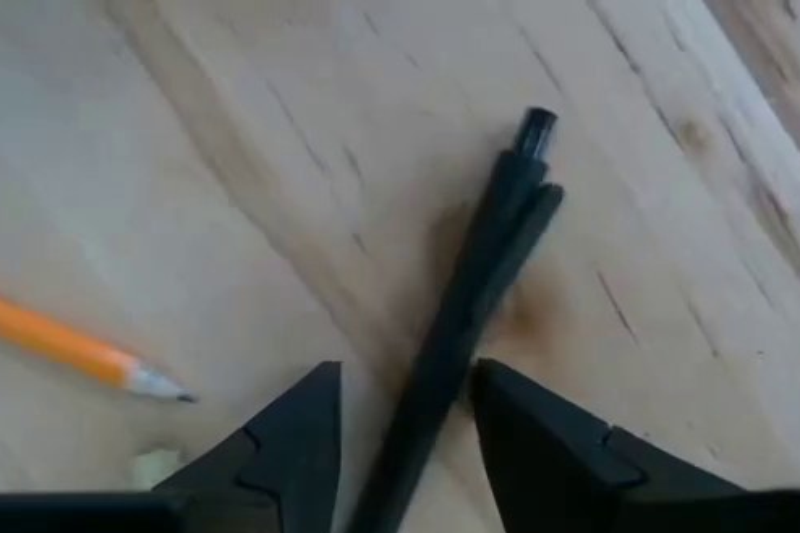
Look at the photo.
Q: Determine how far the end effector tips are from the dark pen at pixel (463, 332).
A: 16 mm
